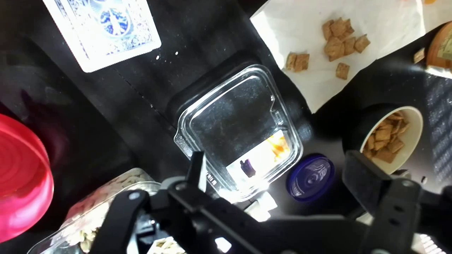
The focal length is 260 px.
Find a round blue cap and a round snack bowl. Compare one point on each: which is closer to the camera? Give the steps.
Round blue cap: at (310, 178), depth ≈ 42.4 cm
Round snack bowl: at (414, 131), depth ≈ 37.3 cm
Depths: 37.3 < 42.4
Closer: round snack bowl
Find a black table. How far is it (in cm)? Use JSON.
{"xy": [116, 124], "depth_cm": 26.3}
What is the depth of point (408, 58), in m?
0.389
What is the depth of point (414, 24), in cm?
35.6
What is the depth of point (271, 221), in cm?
8.7
